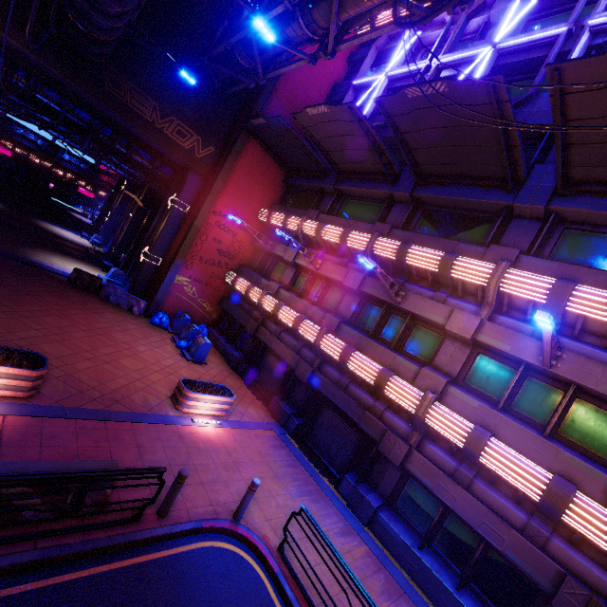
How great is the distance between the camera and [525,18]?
12.9 meters

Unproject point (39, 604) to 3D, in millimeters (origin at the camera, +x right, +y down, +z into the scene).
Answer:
(-3913, 4461, 4496)

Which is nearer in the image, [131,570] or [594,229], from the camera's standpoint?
[131,570]

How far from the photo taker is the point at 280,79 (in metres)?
18.0

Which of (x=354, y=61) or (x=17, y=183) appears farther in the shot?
(x=17, y=183)

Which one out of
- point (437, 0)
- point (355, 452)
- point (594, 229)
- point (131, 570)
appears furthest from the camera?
point (355, 452)

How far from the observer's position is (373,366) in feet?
36.3

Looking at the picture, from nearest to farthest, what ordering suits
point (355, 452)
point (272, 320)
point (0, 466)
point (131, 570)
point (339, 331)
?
1. point (0, 466)
2. point (131, 570)
3. point (355, 452)
4. point (339, 331)
5. point (272, 320)

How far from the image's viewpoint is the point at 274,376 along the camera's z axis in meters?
15.8

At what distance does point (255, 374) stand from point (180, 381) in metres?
6.27

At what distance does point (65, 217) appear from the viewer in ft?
124

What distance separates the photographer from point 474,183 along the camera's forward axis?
11.2 metres

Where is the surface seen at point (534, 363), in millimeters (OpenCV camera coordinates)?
(6432, 1677, 8453)

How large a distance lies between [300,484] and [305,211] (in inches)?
539

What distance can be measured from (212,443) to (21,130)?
51.6m

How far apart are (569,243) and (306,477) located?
37.9 feet

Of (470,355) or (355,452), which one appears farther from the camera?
(355,452)

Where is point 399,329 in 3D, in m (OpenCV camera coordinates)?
(3.87, 1.05, 12.21)

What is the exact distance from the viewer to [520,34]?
1181 centimetres

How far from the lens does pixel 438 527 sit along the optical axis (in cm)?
908

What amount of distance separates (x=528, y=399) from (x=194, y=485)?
9621 millimetres

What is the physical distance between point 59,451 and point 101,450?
852 mm

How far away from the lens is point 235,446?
34.2 feet
